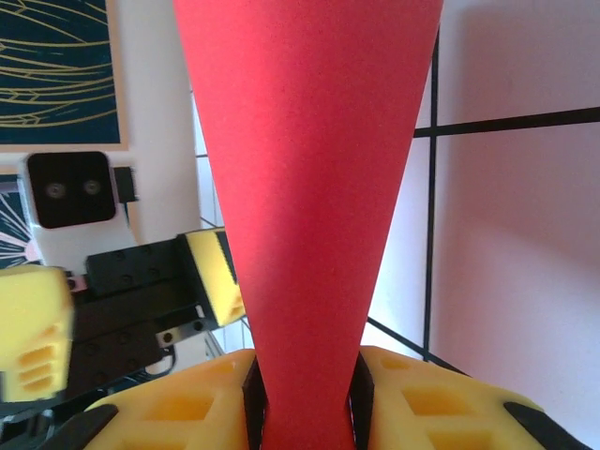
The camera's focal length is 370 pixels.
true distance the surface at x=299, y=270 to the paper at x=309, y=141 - 22 millimetres
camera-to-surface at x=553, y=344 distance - 118 millimetres
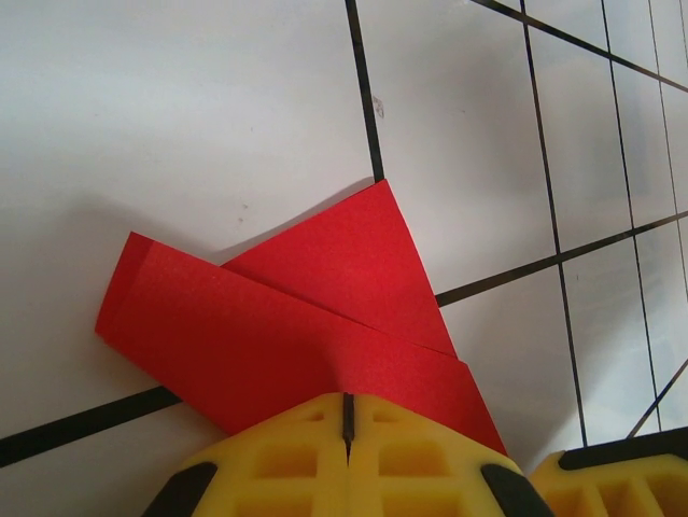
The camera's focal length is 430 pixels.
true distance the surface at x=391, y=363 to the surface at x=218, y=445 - 49 millimetres
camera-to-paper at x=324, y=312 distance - 94 millimetres
